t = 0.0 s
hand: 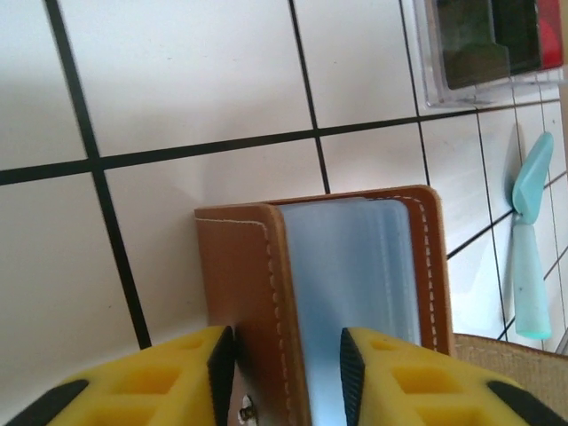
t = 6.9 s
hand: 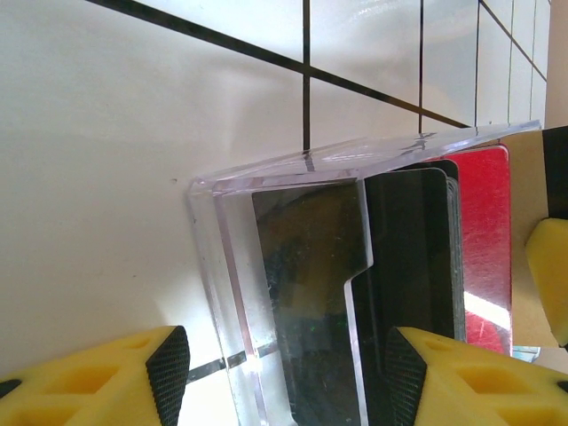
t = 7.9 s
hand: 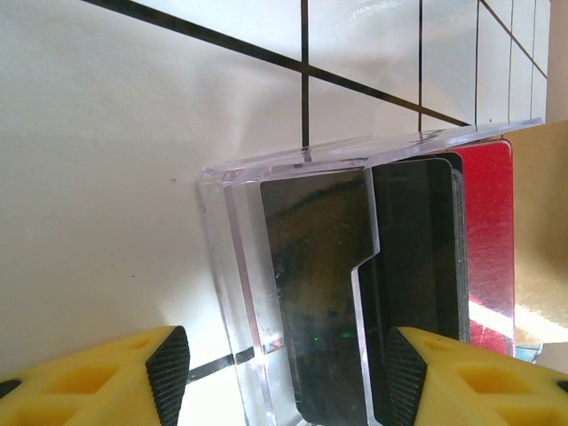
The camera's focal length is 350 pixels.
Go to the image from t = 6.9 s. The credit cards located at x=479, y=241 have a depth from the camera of 127 millimetres.
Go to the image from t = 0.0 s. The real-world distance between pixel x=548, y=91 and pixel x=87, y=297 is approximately 547 millimetres.
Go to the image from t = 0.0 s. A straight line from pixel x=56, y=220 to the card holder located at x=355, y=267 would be 85 millimetres long.
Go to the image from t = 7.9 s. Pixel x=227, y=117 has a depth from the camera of 108 millimetres.
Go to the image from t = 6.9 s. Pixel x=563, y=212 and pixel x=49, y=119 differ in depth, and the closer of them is pixel x=49, y=119.
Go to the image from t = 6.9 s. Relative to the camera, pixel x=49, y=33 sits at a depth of 75 millimetres.
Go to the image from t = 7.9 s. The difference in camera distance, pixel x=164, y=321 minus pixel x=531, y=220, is -43 millimetres.
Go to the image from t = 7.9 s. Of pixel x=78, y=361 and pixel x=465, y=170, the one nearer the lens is pixel x=78, y=361.
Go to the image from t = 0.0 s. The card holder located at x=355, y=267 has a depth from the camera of 87 millimetres.
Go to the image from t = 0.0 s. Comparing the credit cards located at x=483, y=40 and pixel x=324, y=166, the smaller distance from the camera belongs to pixel x=324, y=166.
